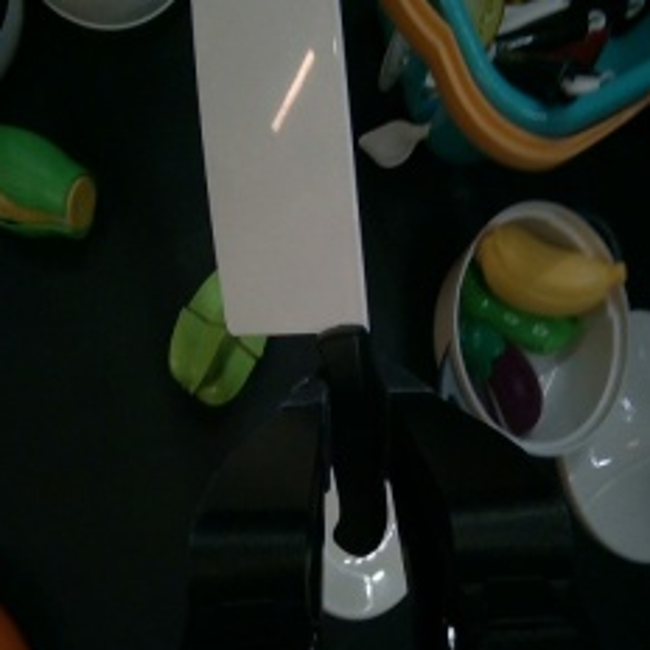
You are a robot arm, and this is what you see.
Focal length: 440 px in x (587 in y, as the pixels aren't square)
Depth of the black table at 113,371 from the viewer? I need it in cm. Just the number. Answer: 27.4
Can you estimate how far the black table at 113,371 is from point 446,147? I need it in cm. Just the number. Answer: 25.2
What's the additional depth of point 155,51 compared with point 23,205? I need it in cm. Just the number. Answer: 4.9
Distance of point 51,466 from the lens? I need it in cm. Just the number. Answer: 26.1
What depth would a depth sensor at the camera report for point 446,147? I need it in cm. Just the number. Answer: 31.5
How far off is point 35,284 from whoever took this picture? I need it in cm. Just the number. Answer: 27.4
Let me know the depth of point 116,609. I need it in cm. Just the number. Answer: 25.8
